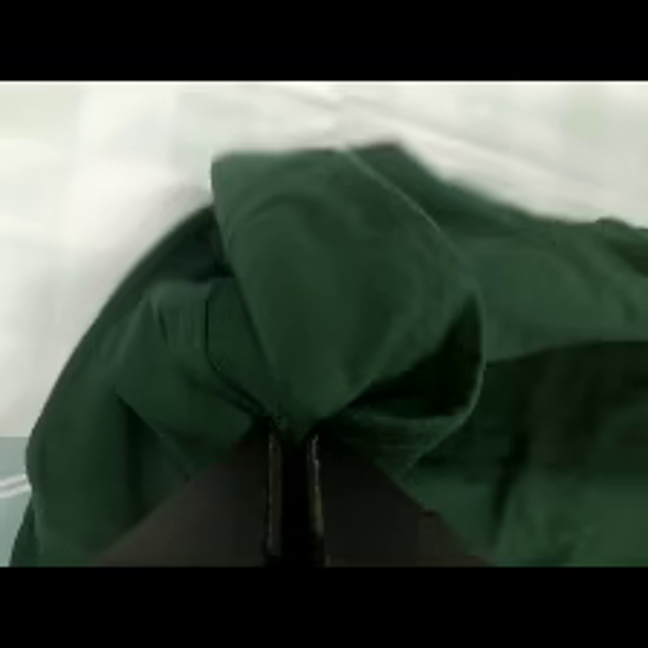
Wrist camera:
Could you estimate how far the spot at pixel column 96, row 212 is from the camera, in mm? 287
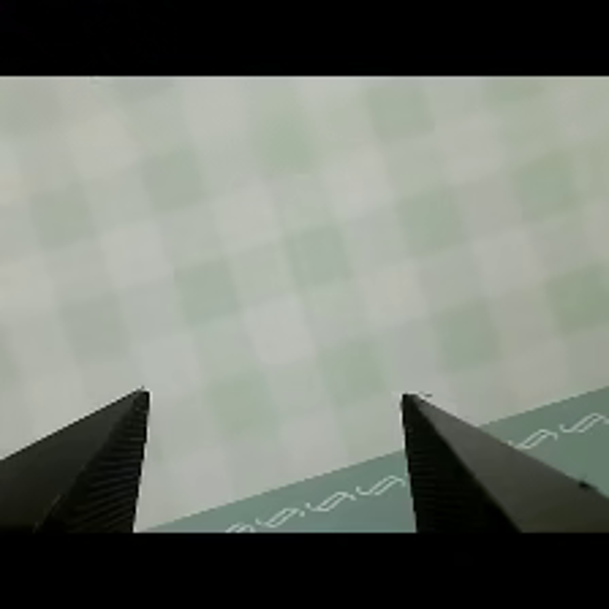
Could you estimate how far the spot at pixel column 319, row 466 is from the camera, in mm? 428
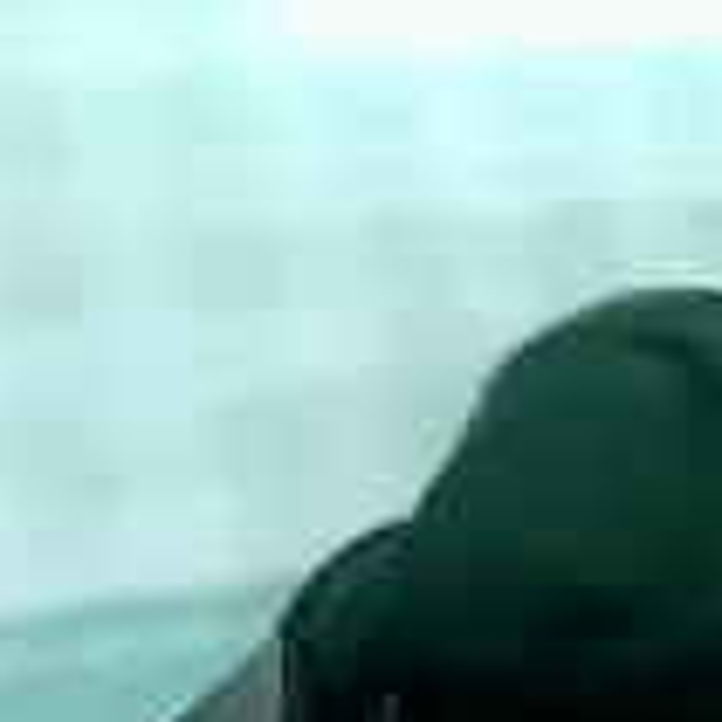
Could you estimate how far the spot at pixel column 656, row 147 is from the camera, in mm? 764
